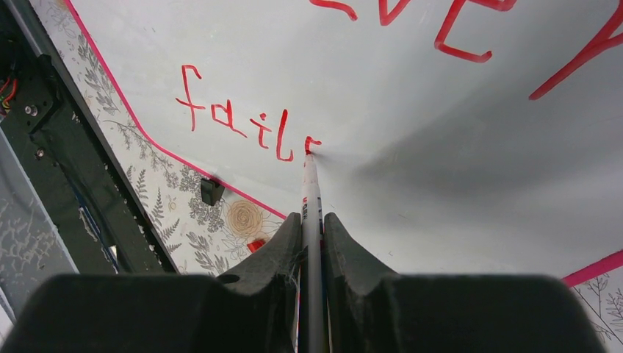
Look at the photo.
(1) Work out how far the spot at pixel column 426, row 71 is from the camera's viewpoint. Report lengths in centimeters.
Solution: 11.9
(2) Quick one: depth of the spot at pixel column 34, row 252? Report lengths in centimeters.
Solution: 42.9
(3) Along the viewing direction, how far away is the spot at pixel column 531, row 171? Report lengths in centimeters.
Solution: 12.4
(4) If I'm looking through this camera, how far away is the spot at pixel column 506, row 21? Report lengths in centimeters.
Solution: 9.4
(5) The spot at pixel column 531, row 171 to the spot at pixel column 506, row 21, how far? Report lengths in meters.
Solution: 0.060
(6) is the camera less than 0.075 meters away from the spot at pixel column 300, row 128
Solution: No.
